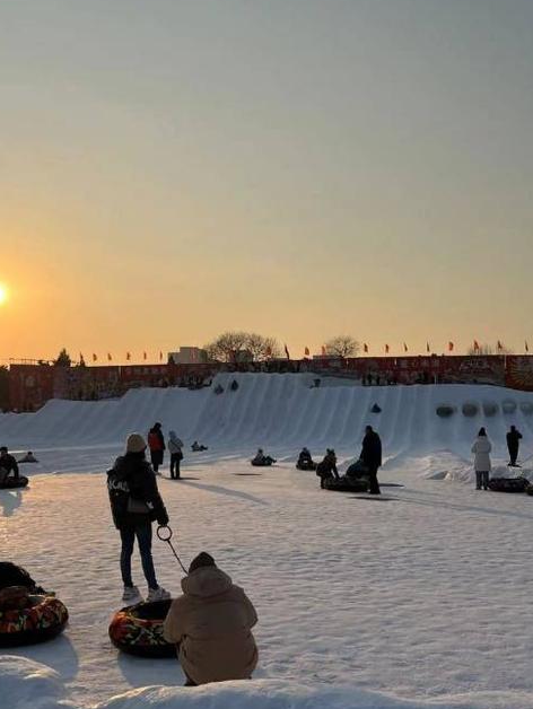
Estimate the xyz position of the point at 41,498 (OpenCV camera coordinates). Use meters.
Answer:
(-5.09, 3.26, 18.65)

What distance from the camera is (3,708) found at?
13.4 feet

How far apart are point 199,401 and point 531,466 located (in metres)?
27.0

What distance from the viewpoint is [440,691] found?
5.75 m

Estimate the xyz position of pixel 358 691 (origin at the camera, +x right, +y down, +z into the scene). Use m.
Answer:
(0.43, 1.57, 3.82)

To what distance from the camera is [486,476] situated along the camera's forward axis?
65.7ft

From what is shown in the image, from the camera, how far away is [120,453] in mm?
35617

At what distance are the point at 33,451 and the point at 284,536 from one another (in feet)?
82.4

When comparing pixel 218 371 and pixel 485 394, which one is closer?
pixel 485 394

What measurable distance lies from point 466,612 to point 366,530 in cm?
549

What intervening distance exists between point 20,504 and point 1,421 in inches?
1276

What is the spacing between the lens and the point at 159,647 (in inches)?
251

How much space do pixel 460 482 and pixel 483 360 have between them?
2818cm

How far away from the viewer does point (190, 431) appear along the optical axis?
44.7 m

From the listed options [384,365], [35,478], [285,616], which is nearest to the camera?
[285,616]

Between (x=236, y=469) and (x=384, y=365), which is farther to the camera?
(x=384, y=365)

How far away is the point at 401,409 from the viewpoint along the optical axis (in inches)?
1699

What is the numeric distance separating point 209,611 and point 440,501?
13.6 meters

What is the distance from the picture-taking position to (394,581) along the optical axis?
947cm

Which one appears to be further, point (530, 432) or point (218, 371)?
point (218, 371)

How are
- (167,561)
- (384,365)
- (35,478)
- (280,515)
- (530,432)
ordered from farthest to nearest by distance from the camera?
1. (384,365)
2. (530,432)
3. (35,478)
4. (280,515)
5. (167,561)

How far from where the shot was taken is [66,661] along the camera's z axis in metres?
6.39

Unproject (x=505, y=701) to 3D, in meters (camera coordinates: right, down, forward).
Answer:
(1.07, 1.56, 3.72)
